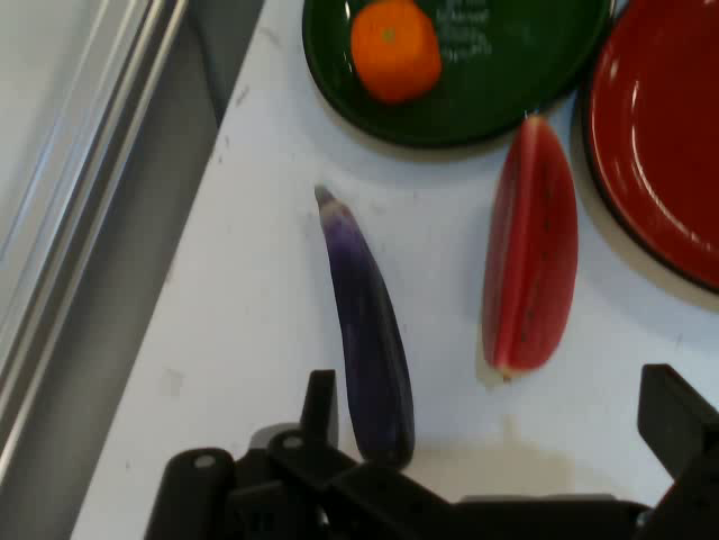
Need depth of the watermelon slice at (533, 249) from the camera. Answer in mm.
393
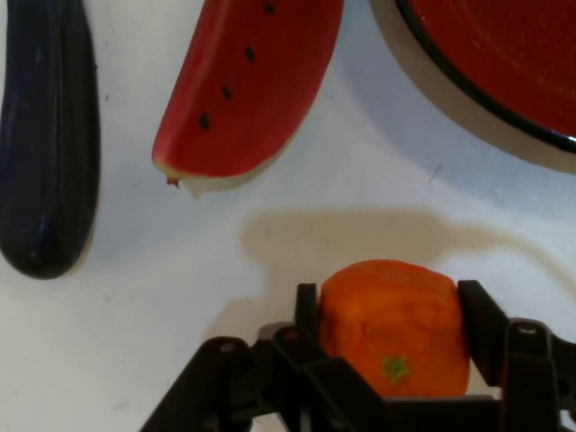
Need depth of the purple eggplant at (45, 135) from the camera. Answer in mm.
263
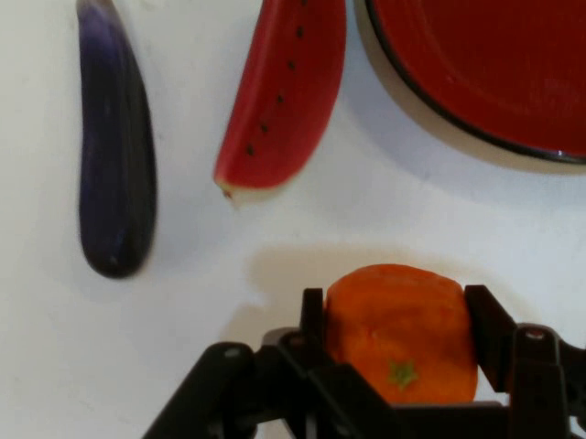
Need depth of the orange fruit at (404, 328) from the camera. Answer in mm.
161
